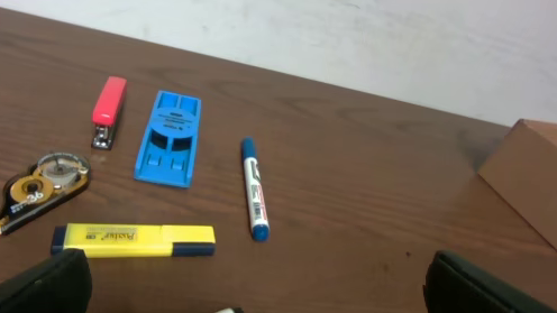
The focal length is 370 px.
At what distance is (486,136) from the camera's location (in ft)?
2.312

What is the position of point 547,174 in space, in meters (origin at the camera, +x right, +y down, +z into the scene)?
(0.335, 0.022, 0.474)

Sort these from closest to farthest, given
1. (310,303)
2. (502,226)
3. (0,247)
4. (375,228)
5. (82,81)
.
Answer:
(0,247) → (310,303) → (375,228) → (82,81) → (502,226)

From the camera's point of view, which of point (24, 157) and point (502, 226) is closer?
point (24, 157)

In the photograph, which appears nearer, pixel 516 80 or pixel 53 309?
pixel 53 309

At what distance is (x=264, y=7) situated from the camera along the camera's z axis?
0.557 meters

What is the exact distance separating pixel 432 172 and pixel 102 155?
428mm

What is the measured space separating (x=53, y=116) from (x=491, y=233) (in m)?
0.512

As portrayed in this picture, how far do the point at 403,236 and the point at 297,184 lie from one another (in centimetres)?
12.4

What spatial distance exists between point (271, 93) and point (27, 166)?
346mm

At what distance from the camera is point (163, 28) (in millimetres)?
557

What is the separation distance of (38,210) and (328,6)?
1.599 ft

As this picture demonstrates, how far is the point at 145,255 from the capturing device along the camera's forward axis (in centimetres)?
26.8

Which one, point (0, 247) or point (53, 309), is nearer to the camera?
point (53, 309)

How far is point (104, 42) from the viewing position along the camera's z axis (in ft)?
1.701

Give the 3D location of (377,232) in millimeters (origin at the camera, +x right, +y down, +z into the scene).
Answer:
(102, 78, 386)

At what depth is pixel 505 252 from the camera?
16.98 inches

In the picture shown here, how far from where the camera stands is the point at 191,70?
0.535 m

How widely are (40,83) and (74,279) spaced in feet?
1.294

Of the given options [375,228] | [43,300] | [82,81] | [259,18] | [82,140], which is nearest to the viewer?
[43,300]

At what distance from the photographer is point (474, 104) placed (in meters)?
0.733

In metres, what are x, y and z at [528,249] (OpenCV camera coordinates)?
(0.295, 0.110, 0.452)

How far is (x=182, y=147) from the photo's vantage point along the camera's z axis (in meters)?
0.366
